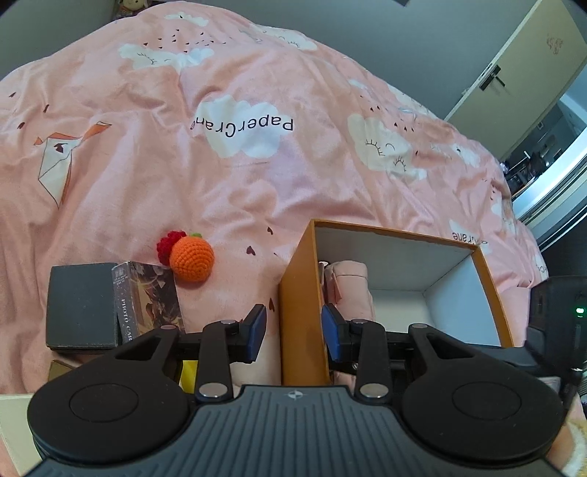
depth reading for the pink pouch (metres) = 0.222
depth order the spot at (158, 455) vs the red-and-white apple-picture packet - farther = not in view
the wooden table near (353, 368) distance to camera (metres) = not in frame
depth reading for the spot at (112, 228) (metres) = 0.219
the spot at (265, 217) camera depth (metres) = 0.335
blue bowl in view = N
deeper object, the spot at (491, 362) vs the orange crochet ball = orange crochet ball
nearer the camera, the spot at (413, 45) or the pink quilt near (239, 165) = pink quilt near (239, 165)
